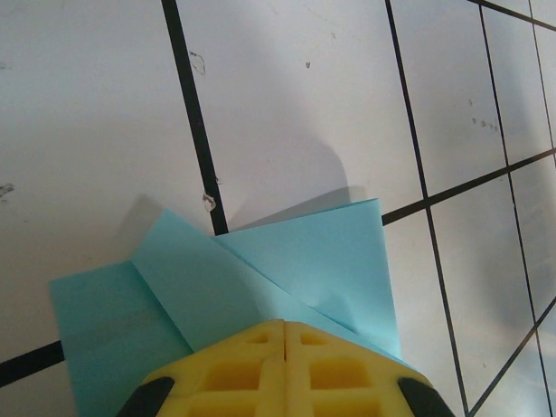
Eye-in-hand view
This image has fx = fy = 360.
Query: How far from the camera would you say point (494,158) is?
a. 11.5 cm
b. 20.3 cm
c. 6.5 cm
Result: b
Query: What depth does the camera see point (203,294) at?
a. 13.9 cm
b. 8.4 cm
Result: b
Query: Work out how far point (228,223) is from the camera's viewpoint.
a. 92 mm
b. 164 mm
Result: a
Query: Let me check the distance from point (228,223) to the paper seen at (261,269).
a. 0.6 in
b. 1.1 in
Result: a
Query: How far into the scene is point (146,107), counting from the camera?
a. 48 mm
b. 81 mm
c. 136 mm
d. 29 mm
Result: b
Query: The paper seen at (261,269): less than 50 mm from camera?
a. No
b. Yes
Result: a
